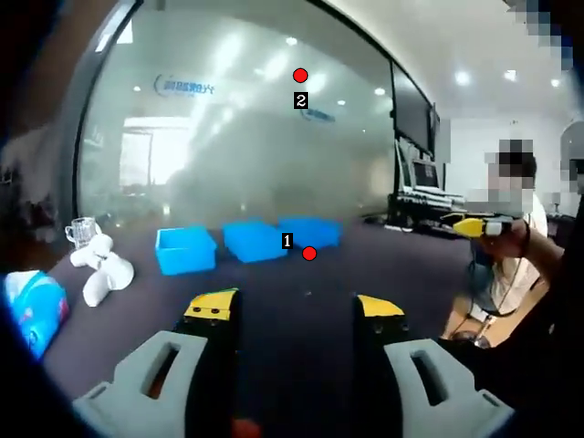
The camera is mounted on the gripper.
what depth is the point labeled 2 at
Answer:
around 78.2 cm
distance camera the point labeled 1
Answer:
around 45.6 cm
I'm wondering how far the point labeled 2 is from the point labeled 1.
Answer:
around 83.1 cm
